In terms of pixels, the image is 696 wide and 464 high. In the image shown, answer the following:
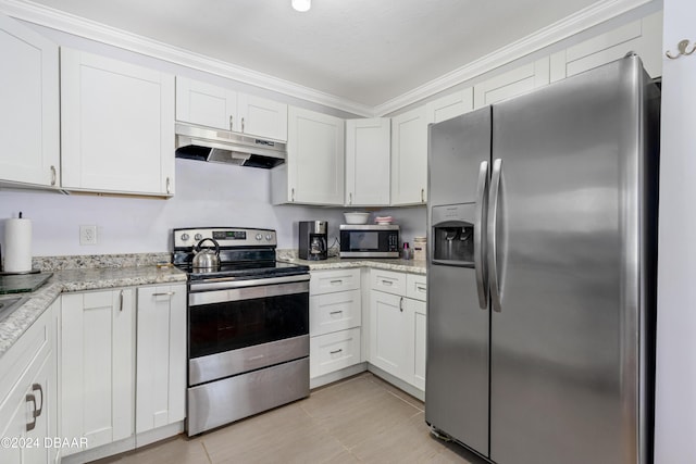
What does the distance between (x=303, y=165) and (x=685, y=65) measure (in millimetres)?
2195

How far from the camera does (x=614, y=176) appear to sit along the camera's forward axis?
1.16m

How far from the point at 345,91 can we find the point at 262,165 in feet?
3.42

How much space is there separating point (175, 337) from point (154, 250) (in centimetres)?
78

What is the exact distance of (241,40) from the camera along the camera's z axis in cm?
222

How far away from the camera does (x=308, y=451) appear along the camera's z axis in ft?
5.78

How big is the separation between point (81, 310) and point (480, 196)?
1987mm

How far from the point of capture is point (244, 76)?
8.66 ft

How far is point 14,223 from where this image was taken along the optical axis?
172 cm

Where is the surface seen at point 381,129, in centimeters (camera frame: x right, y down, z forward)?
(30, -91, 290)

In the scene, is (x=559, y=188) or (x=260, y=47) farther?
(x=260, y=47)

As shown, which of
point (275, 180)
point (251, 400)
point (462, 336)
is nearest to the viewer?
point (462, 336)

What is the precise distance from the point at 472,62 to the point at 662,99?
1524mm

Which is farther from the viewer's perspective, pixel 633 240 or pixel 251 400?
pixel 251 400

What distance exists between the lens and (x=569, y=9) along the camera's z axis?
1888 mm

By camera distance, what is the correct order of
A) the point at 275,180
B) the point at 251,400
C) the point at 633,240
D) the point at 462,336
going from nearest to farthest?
1. the point at 633,240
2. the point at 462,336
3. the point at 251,400
4. the point at 275,180

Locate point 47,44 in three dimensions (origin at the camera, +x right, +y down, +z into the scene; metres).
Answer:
(-1.54, -0.96, 1.67)

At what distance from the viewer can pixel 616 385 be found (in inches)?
45.7

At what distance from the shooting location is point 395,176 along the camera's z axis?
2.85 meters

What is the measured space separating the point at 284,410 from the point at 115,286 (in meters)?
1.29

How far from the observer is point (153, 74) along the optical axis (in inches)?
79.6

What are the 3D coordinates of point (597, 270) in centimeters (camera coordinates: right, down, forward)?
(92, 14, 120)
